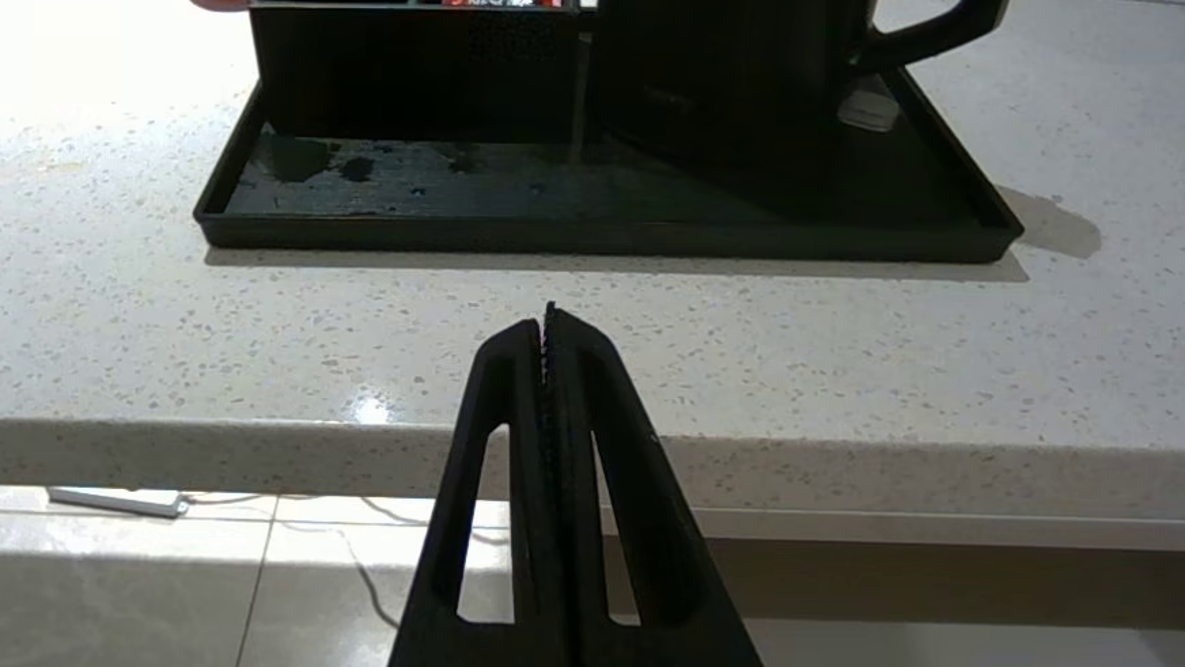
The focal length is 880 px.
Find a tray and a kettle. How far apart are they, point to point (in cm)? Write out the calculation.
Tray: at (326, 194), depth ≈ 39.1 cm
Kettle: at (737, 45), depth ≈ 38.3 cm
Difference across the image ≈ 19.2 cm
Depth difference = 39.1 - 38.3 = 0.8 cm
Distance = sqrt(difference across the image^2 + depth difference^2) = sqrt(19.2^2 + 0.8^2) = 19.2 cm
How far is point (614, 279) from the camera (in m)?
0.352
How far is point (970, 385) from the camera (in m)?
0.309
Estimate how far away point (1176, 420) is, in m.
0.297
